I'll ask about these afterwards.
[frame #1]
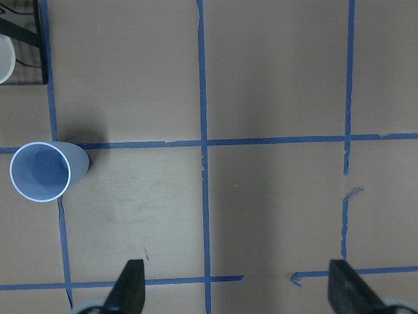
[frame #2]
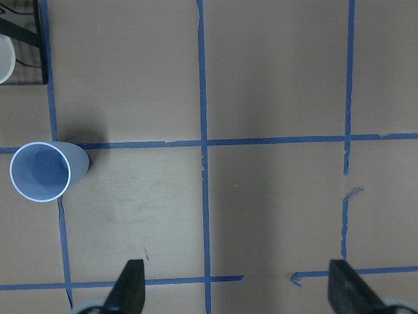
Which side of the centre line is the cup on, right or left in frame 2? Left.
